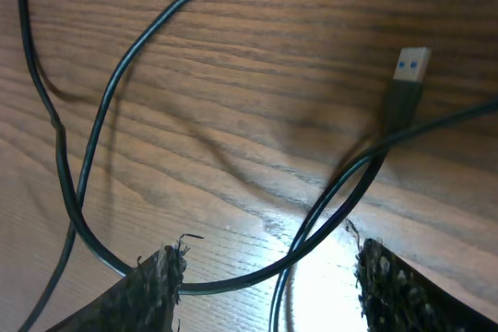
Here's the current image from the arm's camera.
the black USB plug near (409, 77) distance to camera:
12.2cm
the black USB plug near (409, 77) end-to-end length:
3.6cm
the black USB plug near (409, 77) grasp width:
1.3cm
